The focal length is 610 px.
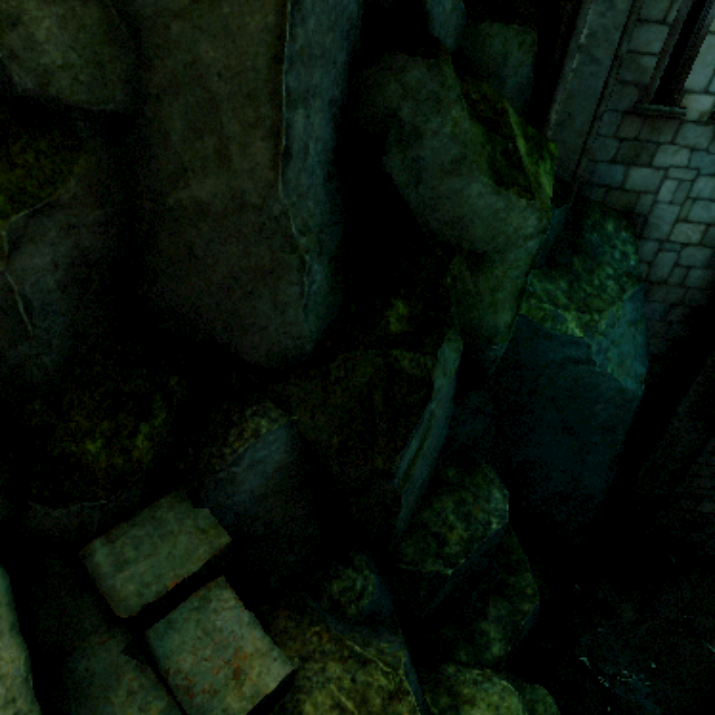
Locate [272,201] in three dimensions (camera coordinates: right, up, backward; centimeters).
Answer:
(-54, 101, -386)

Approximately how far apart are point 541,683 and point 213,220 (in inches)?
402

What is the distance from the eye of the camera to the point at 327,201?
454cm

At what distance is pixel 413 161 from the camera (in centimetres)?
473

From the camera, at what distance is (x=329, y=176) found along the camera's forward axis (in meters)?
4.51

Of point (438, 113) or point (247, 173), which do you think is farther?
point (438, 113)

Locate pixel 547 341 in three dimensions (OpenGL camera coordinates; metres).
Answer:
(2.22, 0.22, -7.01)

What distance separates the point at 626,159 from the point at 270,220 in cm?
534

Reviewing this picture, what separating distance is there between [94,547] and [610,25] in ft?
20.8

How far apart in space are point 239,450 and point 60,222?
1.91 metres

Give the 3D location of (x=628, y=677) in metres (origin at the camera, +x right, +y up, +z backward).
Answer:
(4.73, -5.50, -10.92)

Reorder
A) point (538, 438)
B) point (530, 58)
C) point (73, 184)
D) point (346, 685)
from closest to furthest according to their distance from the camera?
point (73, 184) → point (346, 685) → point (530, 58) → point (538, 438)

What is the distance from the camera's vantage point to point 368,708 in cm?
435

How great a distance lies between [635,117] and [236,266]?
536cm

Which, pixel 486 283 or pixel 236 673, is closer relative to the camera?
pixel 236 673

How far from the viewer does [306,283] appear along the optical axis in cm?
427

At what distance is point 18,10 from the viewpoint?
3266 mm

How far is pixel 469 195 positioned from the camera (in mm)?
4919

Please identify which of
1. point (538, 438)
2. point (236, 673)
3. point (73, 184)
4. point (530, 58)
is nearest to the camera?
point (73, 184)

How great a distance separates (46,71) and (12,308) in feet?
4.62

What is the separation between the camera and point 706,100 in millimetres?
6573

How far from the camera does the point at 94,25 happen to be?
11.3 feet
